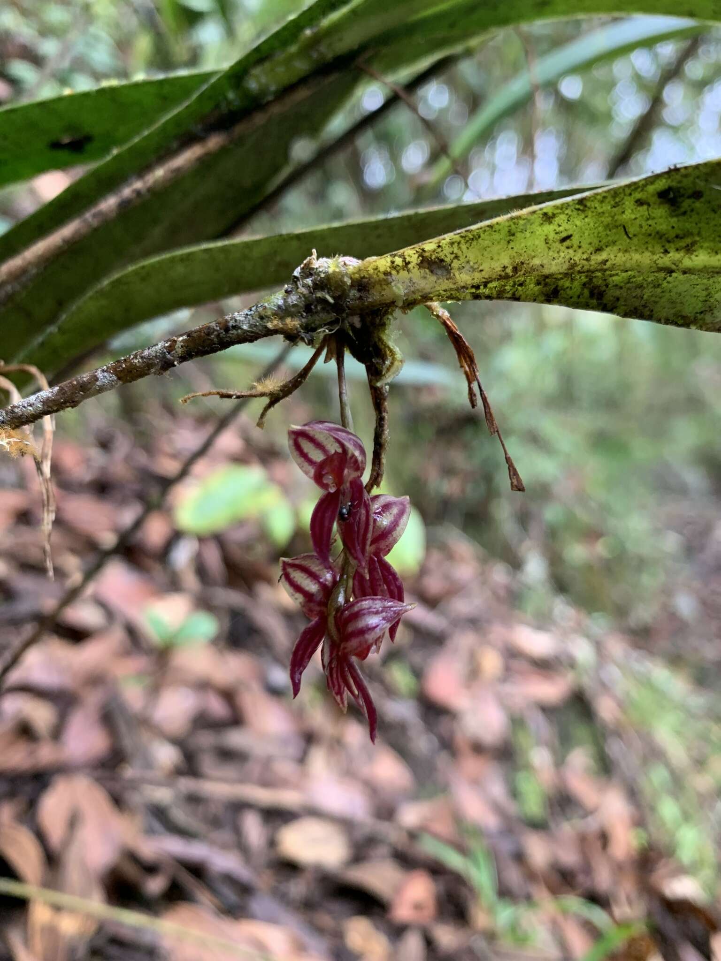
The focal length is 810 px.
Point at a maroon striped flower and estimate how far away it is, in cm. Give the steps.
Location: (350, 568)
Endpoints: (335, 424), (373, 738)
Apparent span = √((373 − 335)² + (738 − 424)²) = 316 px
Physical span ≈ 5.6 cm
Distance from the camera = focal length × physical span / apparent span = 810 × 5.6 / 316 = 14.4 cm
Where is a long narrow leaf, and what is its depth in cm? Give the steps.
Location: (239, 272)
Endpoints: (24, 353), (578, 187)
Apparent span = √((578 − 24)² + (353 − 187)²) = 578 px
Physical span ≈ 11.4 cm
Distance from the camera = focal length × physical span / apparent span = 810 × 11.4 / 578 = 16.0 cm
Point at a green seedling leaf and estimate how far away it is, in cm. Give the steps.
Location: (230, 501)
Endpoints: (175, 512), (282, 490)
Apparent span = √((282 − 175)² + (512 − 490)²) = 109 px
Physical span ≈ 5.9 cm
Distance from the camera = focal length × physical span / apparent span = 810 × 5.9 / 109 = 43.8 cm
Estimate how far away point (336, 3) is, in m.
0.169
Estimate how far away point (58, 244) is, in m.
0.176
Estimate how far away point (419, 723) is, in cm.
43.0
